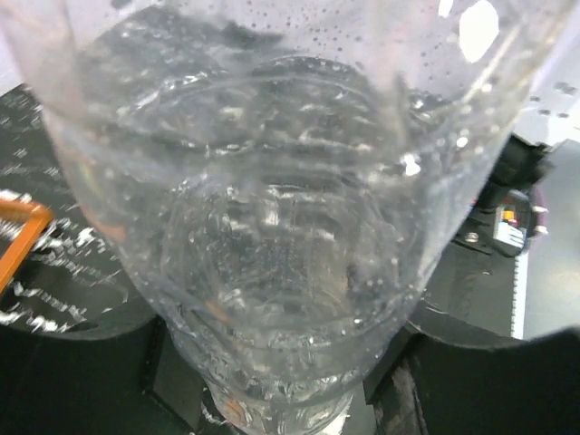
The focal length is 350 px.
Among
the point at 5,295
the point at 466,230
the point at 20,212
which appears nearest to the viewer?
the point at 5,295

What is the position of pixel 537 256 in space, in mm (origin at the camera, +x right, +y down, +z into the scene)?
(359, 53, 509)

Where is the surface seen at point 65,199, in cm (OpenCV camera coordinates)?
(-31.7, -2.9, 49.1)

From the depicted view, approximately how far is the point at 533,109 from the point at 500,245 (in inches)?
7.82

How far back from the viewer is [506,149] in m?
0.438

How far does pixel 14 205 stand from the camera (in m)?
0.433

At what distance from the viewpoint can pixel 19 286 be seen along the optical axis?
0.415 metres

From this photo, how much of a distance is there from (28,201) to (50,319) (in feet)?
0.612

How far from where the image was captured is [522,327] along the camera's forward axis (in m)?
0.442

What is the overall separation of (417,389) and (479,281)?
18.25 inches

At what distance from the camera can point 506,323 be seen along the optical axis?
17.41 inches

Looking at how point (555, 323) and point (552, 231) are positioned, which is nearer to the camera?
point (555, 323)

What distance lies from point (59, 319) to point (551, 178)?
0.777 metres

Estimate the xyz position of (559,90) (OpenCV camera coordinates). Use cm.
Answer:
(28.9, -14.1, 37.6)

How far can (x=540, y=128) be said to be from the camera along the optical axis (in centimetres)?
40.4

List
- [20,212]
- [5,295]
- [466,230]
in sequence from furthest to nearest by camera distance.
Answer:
[466,230] → [20,212] → [5,295]

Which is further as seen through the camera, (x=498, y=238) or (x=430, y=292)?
(x=498, y=238)

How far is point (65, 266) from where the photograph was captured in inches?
17.09

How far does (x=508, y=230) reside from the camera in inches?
20.93

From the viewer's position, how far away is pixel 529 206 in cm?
56.5

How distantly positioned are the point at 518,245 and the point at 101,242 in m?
0.587

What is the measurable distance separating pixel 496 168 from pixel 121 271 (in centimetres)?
50.0
